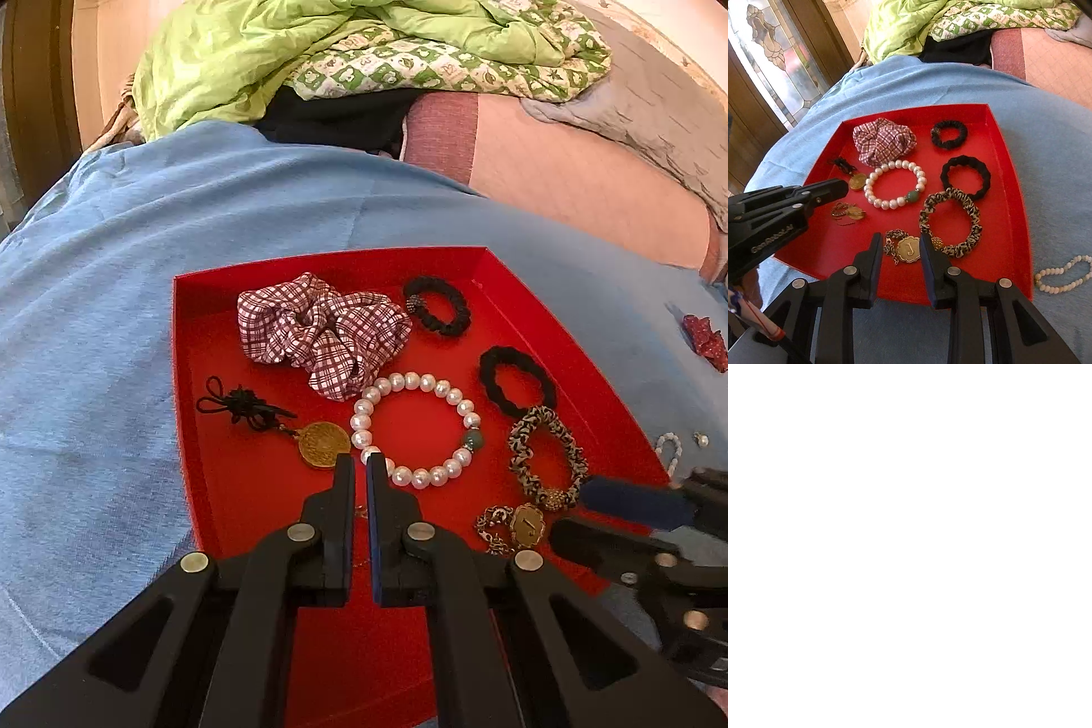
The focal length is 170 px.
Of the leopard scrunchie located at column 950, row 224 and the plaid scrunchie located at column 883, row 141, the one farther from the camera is the plaid scrunchie.
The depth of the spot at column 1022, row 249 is 4.0 inches.
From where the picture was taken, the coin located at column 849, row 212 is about 7.0 inches away.
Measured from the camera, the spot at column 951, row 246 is 5.1 inches away.
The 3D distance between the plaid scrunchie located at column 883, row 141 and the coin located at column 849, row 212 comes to 3.7 inches.
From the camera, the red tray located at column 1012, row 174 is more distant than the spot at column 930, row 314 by 1.3 inches.
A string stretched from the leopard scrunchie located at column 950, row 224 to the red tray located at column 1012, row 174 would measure 2.9 inches.
